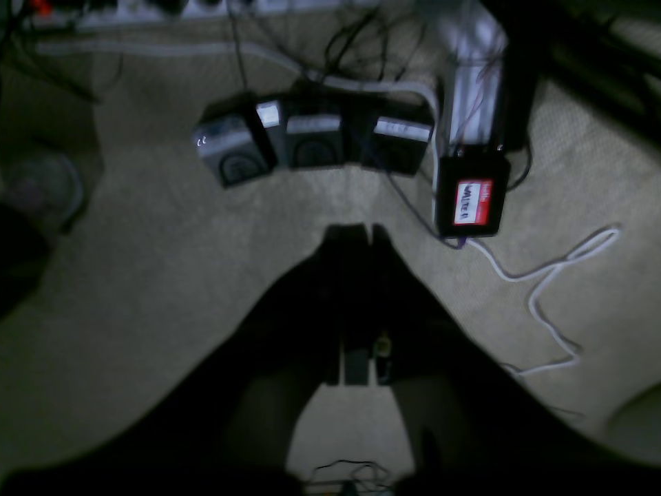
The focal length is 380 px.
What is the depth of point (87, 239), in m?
0.747
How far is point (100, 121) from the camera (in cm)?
60.4
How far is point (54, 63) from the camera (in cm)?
55.3
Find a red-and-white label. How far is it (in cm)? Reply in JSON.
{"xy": [473, 188], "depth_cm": 55.9}
